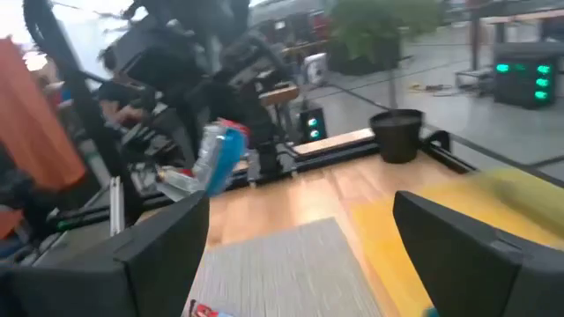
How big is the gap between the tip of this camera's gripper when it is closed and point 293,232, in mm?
413

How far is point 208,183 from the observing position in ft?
0.730

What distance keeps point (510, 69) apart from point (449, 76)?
4.114ft

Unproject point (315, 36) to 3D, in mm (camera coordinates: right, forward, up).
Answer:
(571, 4565, 1956)

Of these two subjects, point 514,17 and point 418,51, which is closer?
point 514,17

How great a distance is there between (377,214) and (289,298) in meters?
0.175

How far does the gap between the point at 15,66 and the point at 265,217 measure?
301.8 centimetres

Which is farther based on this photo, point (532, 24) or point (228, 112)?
point (532, 24)

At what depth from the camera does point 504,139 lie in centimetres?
240.3

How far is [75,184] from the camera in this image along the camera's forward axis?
110.29 inches

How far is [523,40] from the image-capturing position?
3.196 meters

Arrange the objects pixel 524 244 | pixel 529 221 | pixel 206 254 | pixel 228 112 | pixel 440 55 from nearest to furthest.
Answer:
1. pixel 524 244
2. pixel 228 112
3. pixel 529 221
4. pixel 206 254
5. pixel 440 55

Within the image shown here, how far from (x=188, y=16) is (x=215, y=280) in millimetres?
368

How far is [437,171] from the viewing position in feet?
1.910

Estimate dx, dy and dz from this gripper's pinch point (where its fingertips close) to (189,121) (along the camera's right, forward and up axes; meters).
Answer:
(-0.096, 0.156, 0.053)

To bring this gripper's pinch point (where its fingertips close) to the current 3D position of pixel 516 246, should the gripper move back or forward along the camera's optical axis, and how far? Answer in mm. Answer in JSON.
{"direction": "back", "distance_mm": 45}

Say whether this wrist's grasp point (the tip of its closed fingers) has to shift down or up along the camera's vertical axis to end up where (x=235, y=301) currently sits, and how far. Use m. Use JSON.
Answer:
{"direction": "down", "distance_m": 0.180}

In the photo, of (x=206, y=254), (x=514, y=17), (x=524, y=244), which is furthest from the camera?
(x=514, y=17)

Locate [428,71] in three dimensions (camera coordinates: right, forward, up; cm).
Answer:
(236.1, 450.6, 137.7)

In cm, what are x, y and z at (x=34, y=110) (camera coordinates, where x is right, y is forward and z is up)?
(-218.0, 250.5, 42.4)

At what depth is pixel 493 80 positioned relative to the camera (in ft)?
10.557

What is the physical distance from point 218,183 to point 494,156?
2.649 m

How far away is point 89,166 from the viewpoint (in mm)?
3106

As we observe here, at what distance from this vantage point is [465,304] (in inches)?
2.86

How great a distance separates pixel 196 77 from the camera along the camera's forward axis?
0.276 m

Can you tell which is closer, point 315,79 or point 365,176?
point 365,176

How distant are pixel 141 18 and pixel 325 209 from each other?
0.426 m
